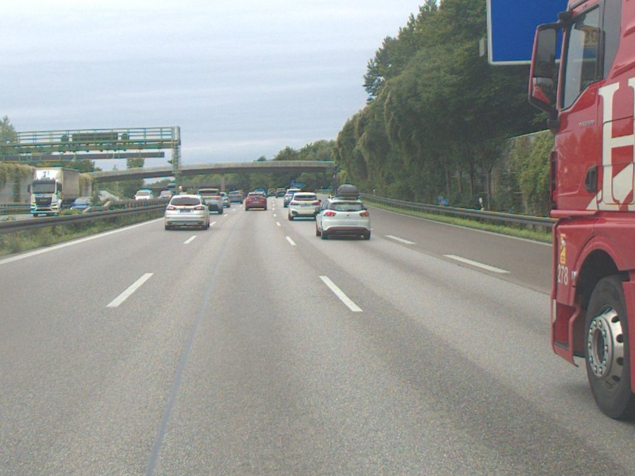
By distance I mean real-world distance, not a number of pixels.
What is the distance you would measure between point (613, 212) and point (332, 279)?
11.4 metres

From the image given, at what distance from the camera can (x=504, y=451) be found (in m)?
6.32

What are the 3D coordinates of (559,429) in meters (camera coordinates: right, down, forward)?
(1.61, 1.22, 7.01)

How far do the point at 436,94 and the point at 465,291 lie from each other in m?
40.7

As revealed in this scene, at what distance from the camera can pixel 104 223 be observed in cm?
4323

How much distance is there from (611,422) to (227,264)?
1583 centimetres

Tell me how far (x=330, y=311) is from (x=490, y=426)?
269 inches

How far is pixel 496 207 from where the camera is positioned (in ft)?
189

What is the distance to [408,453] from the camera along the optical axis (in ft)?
20.3

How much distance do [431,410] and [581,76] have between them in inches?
100

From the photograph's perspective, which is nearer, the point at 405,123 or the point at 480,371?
the point at 480,371

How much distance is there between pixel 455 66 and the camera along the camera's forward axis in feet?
181

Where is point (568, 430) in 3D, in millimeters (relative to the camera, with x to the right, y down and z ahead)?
(1652, 1209, 6907)

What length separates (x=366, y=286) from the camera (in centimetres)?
1762

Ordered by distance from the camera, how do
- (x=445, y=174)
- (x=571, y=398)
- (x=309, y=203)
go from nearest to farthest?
1. (x=571, y=398)
2. (x=309, y=203)
3. (x=445, y=174)

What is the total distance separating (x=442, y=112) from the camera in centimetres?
5978

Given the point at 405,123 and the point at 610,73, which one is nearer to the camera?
the point at 610,73

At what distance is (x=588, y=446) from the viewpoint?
648 cm

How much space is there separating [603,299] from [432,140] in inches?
2554

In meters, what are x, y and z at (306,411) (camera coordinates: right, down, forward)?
(-0.08, 1.20, 7.49)

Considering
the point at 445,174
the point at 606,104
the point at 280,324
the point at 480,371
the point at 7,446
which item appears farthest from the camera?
the point at 445,174

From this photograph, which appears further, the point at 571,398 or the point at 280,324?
the point at 280,324

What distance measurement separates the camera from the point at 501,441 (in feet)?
21.6
